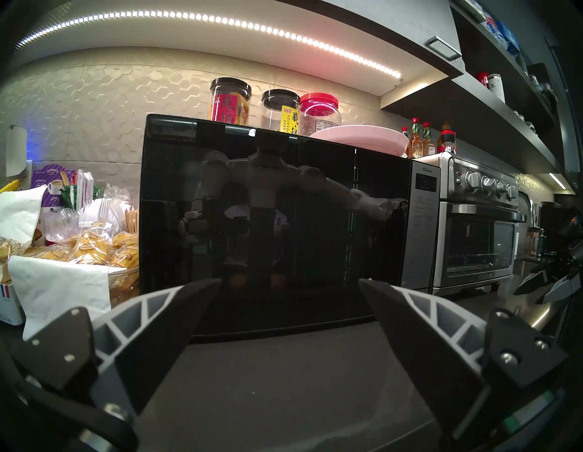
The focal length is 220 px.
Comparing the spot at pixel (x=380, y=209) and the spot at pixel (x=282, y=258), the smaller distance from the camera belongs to the spot at pixel (x=282, y=258).
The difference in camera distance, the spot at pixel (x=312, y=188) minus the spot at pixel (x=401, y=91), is -385 mm.
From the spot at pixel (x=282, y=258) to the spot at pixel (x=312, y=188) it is 111 mm.
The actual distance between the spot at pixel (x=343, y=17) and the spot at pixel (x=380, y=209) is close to 410 mm.
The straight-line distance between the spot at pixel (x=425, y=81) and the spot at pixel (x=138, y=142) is 878 mm.
